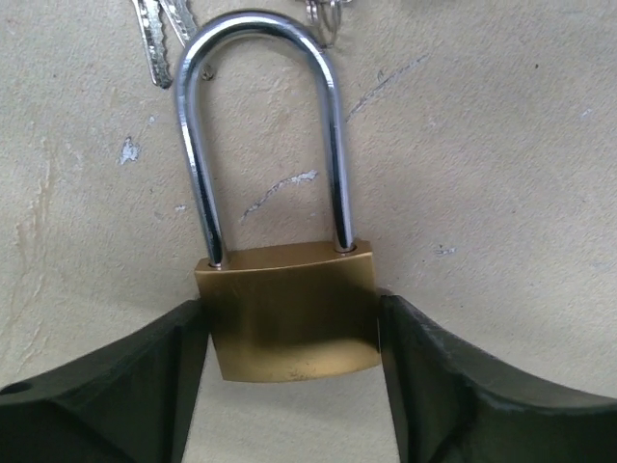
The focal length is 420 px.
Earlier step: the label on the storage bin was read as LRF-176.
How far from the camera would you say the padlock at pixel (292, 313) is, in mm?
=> 135 mm
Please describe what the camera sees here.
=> A brass-colored padlock with a long silver shackle sits between two dark gripper fingers. Beneath it is a worn beige surface with scratches and pale marks. Some keys and a small metal ring are partly visible at the top edge.
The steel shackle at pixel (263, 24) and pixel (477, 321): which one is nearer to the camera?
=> the steel shackle at pixel (263, 24)
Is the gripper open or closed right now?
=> The gripper is partly open, with its two fingers on either side of the padlock's body.
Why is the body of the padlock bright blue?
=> It isn't blue; it's a brassy gold-brown.
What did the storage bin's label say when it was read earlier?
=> LRF-176
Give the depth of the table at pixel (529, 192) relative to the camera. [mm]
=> 132 mm
